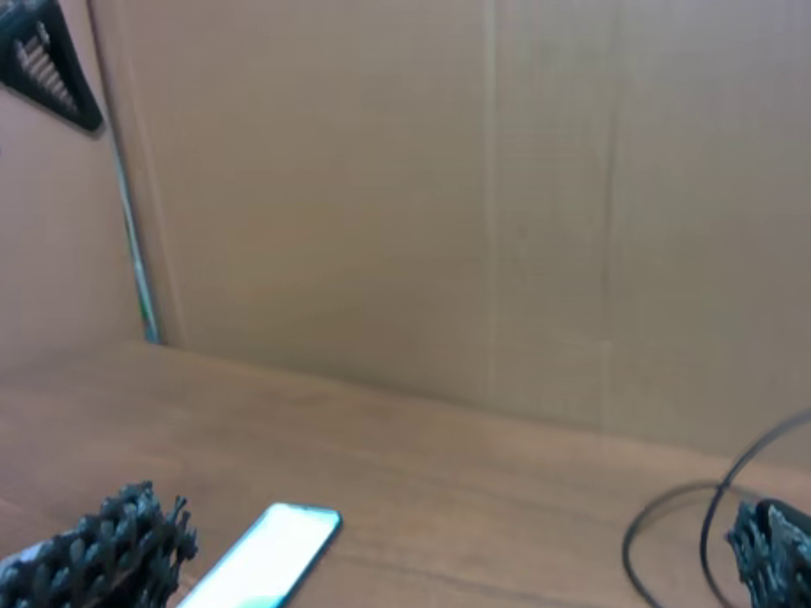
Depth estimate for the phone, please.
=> 0.440 meters from the camera.
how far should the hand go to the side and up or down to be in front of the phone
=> About 0.181 meters to the left and 0.310 meters down.
